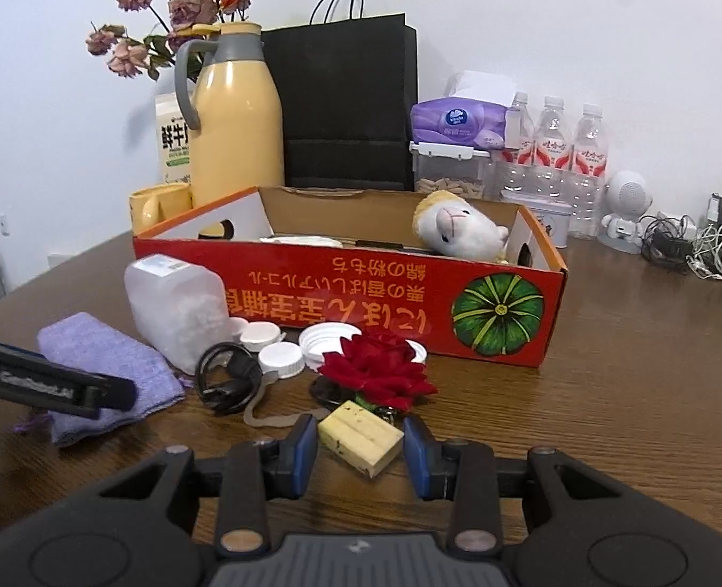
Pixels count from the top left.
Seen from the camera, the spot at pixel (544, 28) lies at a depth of 0.50 m.
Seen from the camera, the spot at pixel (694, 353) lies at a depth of 0.26 m.
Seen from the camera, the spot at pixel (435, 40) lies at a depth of 0.57 m.
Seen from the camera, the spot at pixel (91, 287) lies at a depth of 0.39 m.
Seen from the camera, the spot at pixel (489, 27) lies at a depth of 0.53 m.
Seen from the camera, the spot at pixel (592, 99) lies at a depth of 0.53 m.
